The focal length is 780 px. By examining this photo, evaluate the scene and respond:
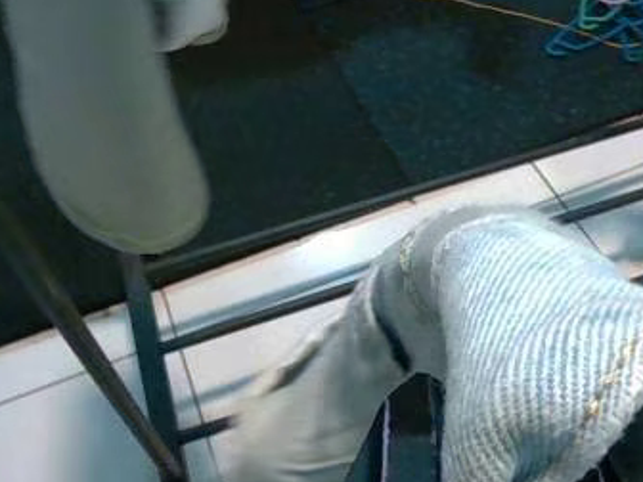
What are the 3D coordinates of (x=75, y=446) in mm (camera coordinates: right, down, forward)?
(-286, 241, 941)

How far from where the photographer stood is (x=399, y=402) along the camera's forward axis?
87 mm

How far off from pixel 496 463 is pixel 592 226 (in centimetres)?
101.2

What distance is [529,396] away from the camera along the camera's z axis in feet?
0.225

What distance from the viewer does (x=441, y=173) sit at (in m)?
1.116

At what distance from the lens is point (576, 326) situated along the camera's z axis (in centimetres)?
7.3

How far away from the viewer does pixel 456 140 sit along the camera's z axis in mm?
1151

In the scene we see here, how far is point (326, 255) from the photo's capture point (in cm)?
105.7

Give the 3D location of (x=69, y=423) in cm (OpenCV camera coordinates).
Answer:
(-29.7, 21.8, 96.0)

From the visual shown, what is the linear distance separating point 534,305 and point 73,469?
0.932 meters

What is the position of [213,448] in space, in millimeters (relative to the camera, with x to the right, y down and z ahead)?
(-122, 237, 898)

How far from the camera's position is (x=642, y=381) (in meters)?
0.066

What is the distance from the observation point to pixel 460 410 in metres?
0.074

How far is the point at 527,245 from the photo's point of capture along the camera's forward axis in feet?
0.295
